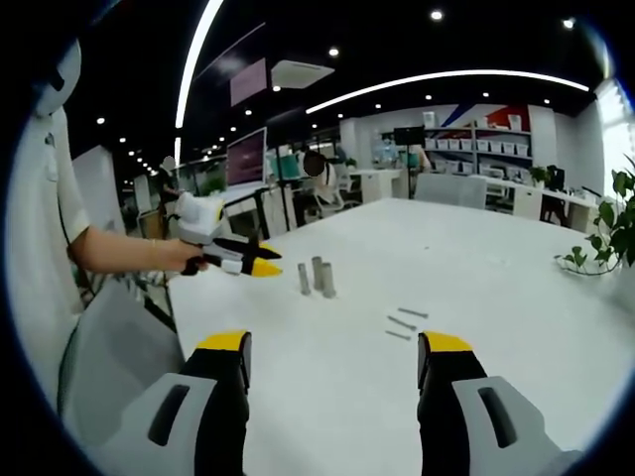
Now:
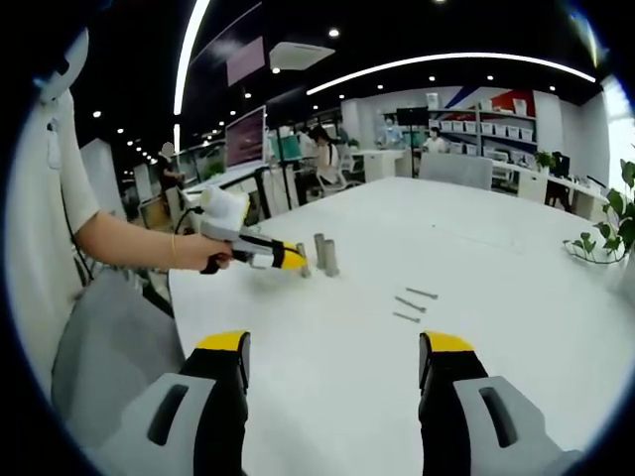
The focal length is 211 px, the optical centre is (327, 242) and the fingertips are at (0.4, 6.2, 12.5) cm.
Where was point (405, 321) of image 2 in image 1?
[397, 339]
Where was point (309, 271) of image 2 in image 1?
[306, 291]
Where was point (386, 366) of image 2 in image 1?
[379, 380]
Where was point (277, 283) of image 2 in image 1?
[276, 300]
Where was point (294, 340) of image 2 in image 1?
[293, 354]
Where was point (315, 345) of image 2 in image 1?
[312, 359]
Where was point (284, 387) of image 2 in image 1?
[283, 396]
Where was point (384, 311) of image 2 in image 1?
[377, 331]
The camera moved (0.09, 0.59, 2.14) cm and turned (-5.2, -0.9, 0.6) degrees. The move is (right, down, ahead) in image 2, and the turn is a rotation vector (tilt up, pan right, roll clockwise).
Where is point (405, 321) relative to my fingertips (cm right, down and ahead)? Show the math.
In image 1: (397, 339)
Lens distortion: too large to triangulate
Depth by eye: about 25.2 cm
Right of the camera: about 10.2 cm
Down from the camera: about 10.5 cm
Offset = (right, down, depth) - fingertips = (10.2, 10.5, 25.2) - (0.4, 6.2, 12.5) = (9.8, 4.3, 12.7) cm
If I closed now, would that point be between the fingertips? no
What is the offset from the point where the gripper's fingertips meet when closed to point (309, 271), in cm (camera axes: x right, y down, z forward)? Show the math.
In image 1: (306, 291)
Lens distortion: small
Corrected for the turn = (306, 291) rotated by (5.2, 0.9, -0.6) degrees = (310, 271)
Disparity in x = 310 - 309 = 1 px, too small to triangulate
Depth by eye: about 38.4 cm
Right of the camera = (x - centre x) * depth / focal length = (309 - 327) * 38.4 / 211 = -3.3 cm
Down from the camera = (y - centre y) * depth / focal length = (271 - 242) * 38.4 / 211 = 5.3 cm
Offset = (right, down, depth) - fingertips = (-3.3, 5.3, 38.4) - (0.4, 6.2, 12.5) = (-3.7, -0.9, 25.9) cm
If I closed now, would that point be between the fingertips? no
